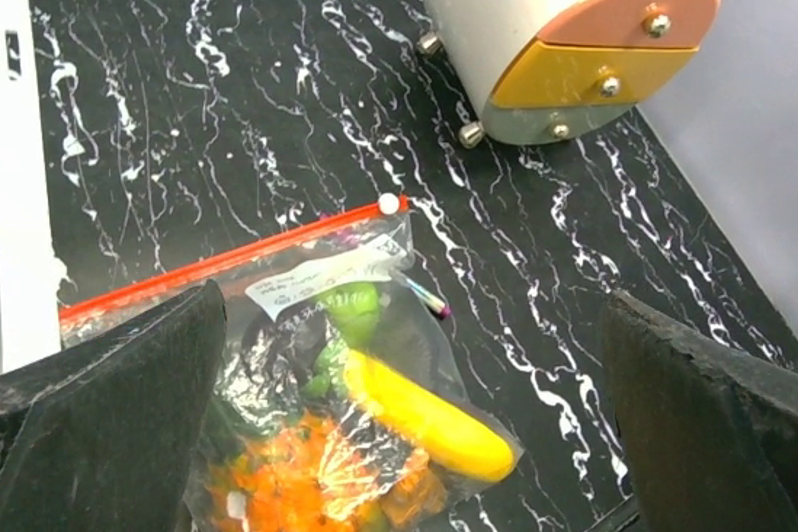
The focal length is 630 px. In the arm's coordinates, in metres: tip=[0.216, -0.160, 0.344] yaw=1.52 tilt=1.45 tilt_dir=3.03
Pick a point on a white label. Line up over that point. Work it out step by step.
White label: at (365, 262)
Spot straight below the gripper: (189, 499)
Offset right in the picture ~ 0.088 m
Offset up in the picture ~ 0.163 m
Picture right, in the arm's axes = (cos(yaw), sin(yaw)) = (cos(1.52), sin(1.52)) = (0.051, 0.999)
Picture up, in the arm's axes = (-sin(yaw), cos(yaw)) = (-0.999, 0.051)
Move = offset right * picture right + offset up * picture up = 0.088 * (0.051, 0.999) + 0.163 * (-0.999, 0.051) = (-0.158, 0.096) m
Goal = tip + move = (0.216, -0.160) + (-0.158, 0.096) = (0.058, -0.064) m
Distance to move = sqrt((-0.158)**2 + 0.096**2) = 0.185 m
Lined up before the move (within 0.02 m)? 0.185 >= 0.02, so no
